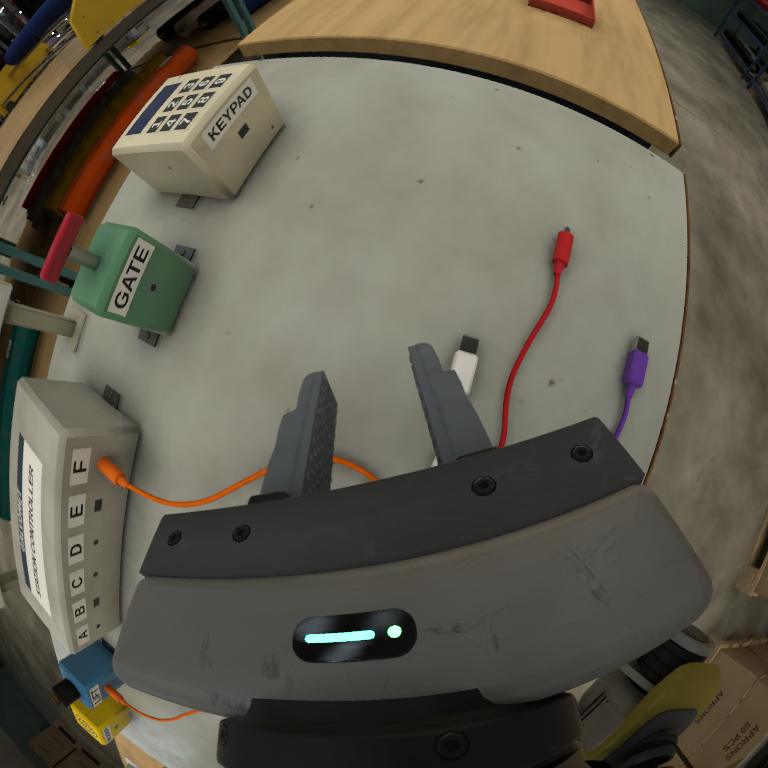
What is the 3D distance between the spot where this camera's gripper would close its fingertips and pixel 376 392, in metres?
0.09

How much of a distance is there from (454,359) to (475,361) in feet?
0.05

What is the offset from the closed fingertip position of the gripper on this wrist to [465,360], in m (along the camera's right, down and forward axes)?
(0.060, -0.012, 0.066)

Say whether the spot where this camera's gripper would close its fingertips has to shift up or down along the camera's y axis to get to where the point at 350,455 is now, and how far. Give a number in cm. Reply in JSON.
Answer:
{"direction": "down", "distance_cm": 5.5}

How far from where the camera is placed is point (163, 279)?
0.22m

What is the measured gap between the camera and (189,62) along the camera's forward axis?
107.4 centimetres

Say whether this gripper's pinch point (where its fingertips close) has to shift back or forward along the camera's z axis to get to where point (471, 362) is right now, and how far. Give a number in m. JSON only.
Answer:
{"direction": "forward", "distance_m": 0.065}

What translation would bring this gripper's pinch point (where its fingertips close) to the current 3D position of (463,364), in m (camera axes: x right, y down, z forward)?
(0.059, -0.010, 0.066)

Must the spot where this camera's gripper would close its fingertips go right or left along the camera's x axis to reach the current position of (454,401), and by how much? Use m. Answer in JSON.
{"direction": "right", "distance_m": 0.028}

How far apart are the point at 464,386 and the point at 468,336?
0.04 meters

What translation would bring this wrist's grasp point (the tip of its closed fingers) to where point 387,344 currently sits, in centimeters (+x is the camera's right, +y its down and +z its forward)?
(0.8, -2.5, 8.6)

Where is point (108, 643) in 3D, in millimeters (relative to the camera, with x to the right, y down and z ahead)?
(-391, 369, 252)

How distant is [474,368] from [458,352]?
15 millimetres

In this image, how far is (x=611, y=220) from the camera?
225 millimetres

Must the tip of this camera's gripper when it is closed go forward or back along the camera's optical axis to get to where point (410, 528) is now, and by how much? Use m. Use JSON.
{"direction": "back", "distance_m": 0.098}

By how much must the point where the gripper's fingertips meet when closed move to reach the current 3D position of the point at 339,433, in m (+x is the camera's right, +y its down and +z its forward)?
(-0.026, 0.039, 0.085)

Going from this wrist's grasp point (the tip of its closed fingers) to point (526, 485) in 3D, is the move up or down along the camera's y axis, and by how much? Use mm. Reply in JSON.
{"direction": "down", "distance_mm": 22}

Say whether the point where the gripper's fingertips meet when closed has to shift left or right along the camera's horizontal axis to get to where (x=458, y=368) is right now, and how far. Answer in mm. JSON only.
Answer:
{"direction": "right", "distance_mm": 55}

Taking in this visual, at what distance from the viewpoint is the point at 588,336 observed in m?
0.22

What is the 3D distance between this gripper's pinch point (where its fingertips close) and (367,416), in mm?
88
